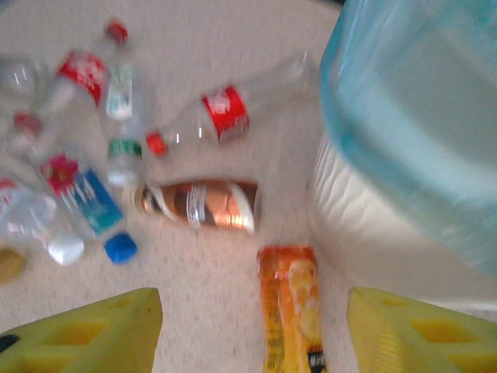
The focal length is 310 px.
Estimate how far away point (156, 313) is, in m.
0.090
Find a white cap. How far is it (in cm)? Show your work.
Pixel: (66, 248)
Opposite edges: (58, 236), (75, 260)
Size in the image = √((75 - 58)² + (260 - 236)²) = 29 px
True size ≈ 3.2 cm
Distance = focal length · true size / size in the image = 310 · 3.2 / 29 = 34.2 cm
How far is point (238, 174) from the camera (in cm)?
39.8
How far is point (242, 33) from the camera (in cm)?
49.5
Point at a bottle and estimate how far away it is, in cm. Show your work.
Pixel: (218, 116)
Opposite edges: (149, 147), (313, 72)
Size in the image = √((313 - 149)² + (147 - 72)²) = 180 px
True size ≈ 23.2 cm
Distance = focal length · true size / size in the image = 310 · 23.2 / 180 = 40.0 cm
